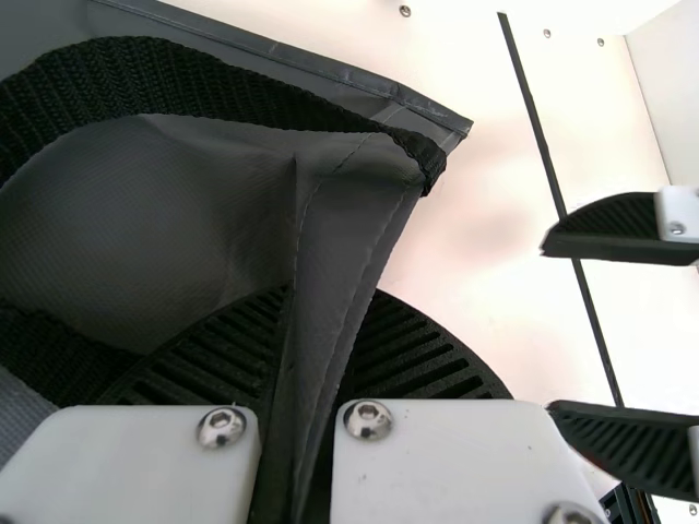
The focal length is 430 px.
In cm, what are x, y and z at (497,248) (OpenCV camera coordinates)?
(16.4, -0.8, 47.2)

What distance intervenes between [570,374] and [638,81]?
535mm

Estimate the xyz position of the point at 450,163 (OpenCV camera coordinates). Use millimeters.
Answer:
(110, -101, 464)

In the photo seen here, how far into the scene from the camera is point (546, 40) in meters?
0.60

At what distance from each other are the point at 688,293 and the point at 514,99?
0.42 m

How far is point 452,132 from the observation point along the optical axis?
470 mm

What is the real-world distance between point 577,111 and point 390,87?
0.33 meters

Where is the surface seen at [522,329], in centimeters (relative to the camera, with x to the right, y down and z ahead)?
(19.0, 8.1, 46.6)

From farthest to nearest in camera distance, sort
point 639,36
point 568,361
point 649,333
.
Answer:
1. point 639,36
2. point 649,333
3. point 568,361

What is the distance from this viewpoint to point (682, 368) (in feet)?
1.98

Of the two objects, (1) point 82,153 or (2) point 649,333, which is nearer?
(1) point 82,153

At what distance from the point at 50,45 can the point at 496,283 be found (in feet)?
1.44

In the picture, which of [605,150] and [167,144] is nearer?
[167,144]

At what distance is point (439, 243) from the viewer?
43.5cm

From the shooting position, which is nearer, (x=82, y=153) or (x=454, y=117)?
(x=82, y=153)

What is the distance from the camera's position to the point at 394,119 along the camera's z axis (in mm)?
424

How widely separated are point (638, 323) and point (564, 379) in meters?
0.18

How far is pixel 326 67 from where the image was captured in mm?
401

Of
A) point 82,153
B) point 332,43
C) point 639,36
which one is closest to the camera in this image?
point 82,153

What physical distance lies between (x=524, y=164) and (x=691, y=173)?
1.174 feet

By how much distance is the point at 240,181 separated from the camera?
30.4cm

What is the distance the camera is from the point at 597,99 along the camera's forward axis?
2.090ft

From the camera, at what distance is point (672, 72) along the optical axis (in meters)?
0.67
